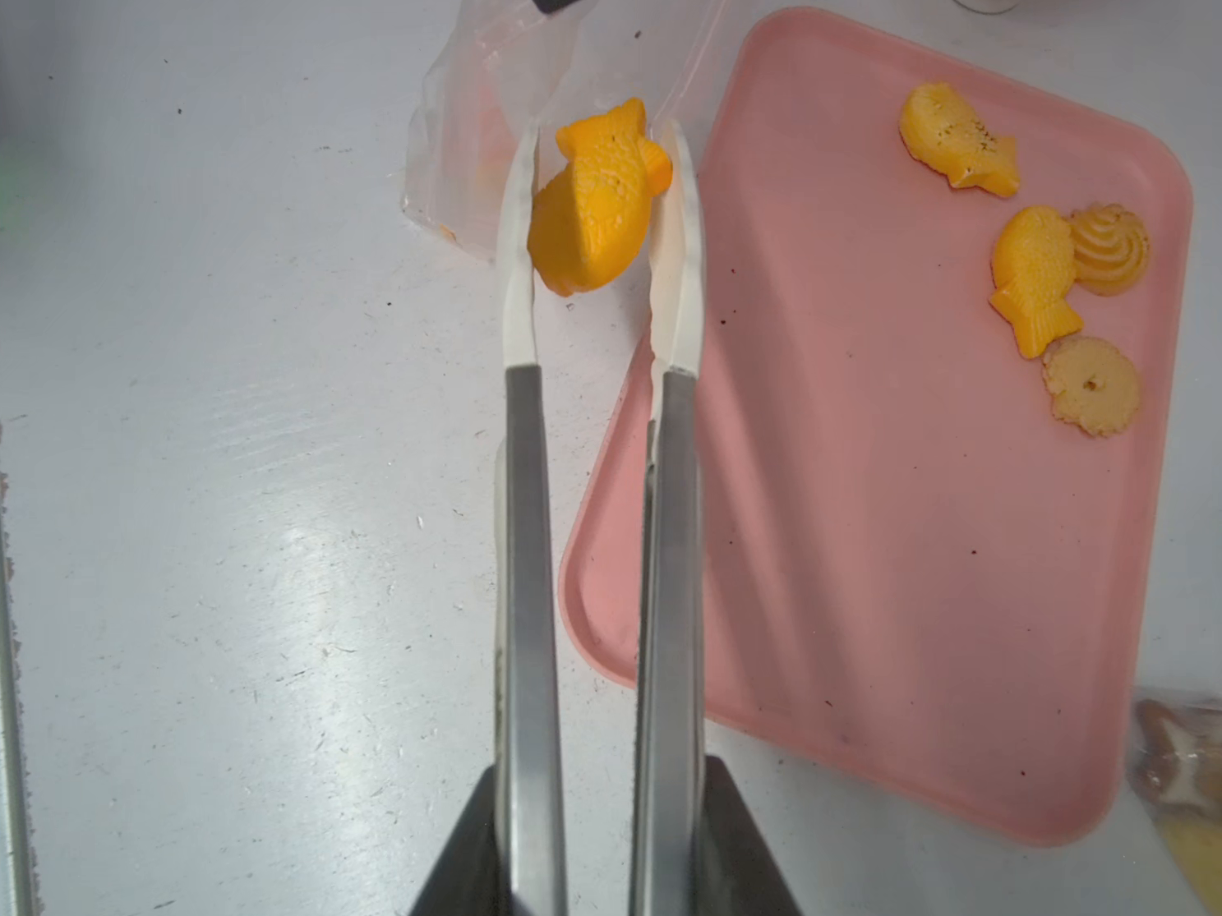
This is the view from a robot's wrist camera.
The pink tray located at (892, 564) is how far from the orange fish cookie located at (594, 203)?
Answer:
17.9 cm
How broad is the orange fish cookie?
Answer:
2.8 cm
